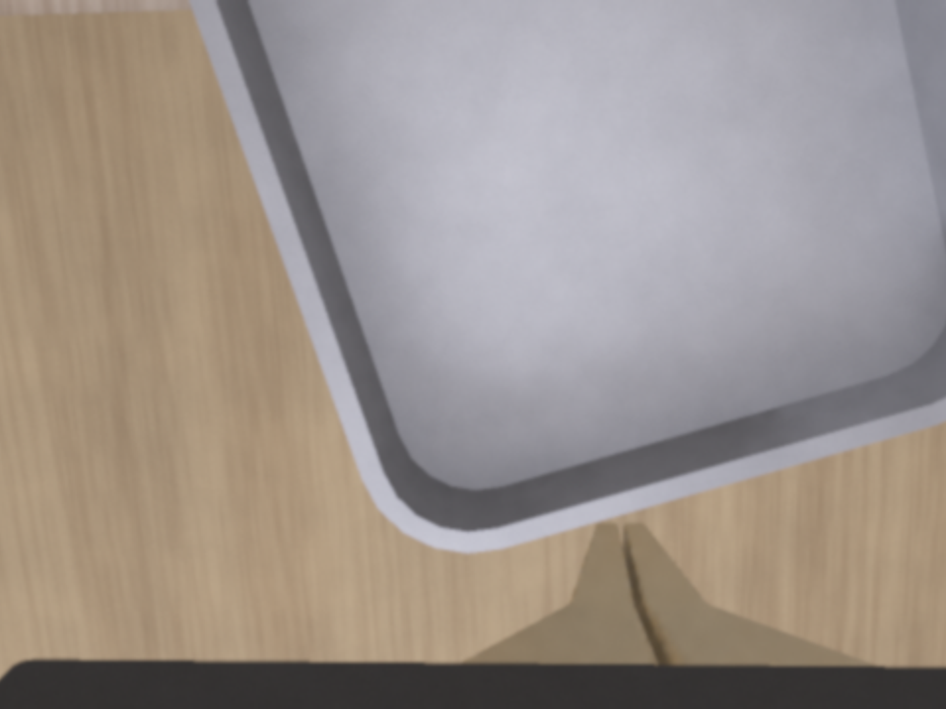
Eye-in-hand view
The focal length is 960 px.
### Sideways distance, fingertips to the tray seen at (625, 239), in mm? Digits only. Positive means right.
16

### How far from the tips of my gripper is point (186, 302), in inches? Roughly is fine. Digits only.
9

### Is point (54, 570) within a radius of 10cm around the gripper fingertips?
No.

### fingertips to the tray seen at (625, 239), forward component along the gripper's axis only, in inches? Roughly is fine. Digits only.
8

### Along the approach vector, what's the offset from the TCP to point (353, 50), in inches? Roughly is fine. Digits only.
8

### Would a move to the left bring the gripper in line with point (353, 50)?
Yes.

